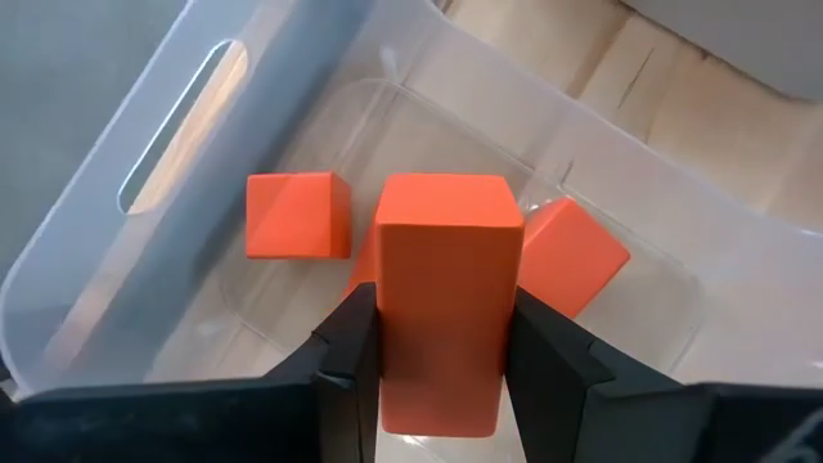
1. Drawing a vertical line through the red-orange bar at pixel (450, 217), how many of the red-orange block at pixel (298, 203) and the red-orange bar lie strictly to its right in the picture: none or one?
none
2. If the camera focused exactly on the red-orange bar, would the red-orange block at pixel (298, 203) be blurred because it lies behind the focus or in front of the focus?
behind the focus
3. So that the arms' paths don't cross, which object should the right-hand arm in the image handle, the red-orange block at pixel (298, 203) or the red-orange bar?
the red-orange bar
